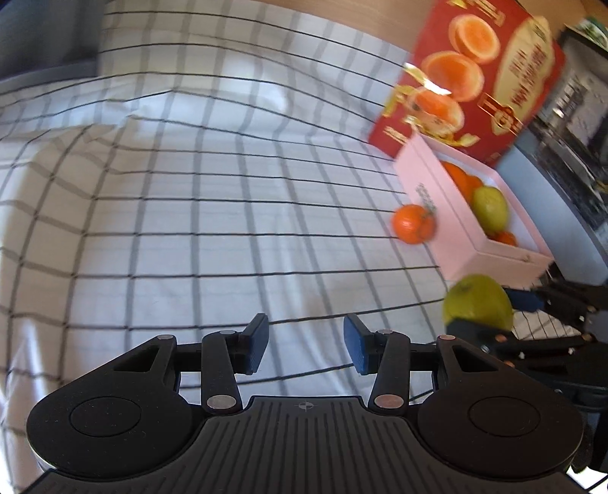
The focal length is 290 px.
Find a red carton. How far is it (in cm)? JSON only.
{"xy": [484, 67], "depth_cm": 28.2}
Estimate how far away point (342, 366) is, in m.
0.187
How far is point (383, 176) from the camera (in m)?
0.370
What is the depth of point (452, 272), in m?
0.269
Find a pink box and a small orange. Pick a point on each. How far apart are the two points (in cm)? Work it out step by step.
Pink box: at (461, 247), depth ≈ 25.9 cm
Small orange: at (412, 220), depth ≈ 27.3 cm
Difference across the image ≈ 5.7 cm
Depth difference = 27.3 - 25.9 = 1.4 cm
Distance = sqrt(difference across the image^2 + depth difference^2) = sqrt(5.7^2 + 1.4^2) = 5.9 cm
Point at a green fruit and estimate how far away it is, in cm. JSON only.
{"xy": [478, 299], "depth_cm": 16.4}
